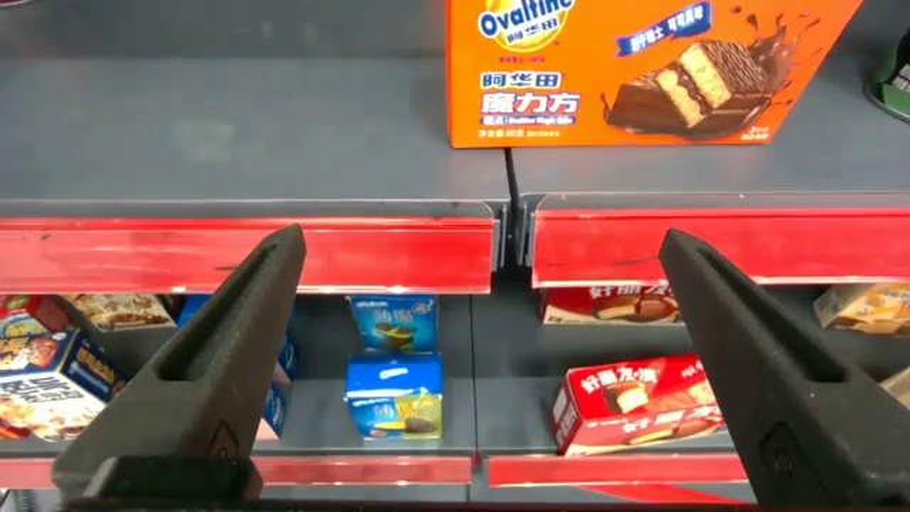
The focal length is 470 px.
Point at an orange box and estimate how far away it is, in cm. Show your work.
Position in the image: (641, 64)
Edges: (447, 73), (815, 73)
Size in the image = 815 - 447 = 368 px
True size ≈ 17.9 cm
Distance = focal length × true size / size in the image = 470 × 17.9 / 368 = 22.9 cm
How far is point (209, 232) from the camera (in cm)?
23.0
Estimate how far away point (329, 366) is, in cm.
60.7
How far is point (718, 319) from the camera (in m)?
0.096
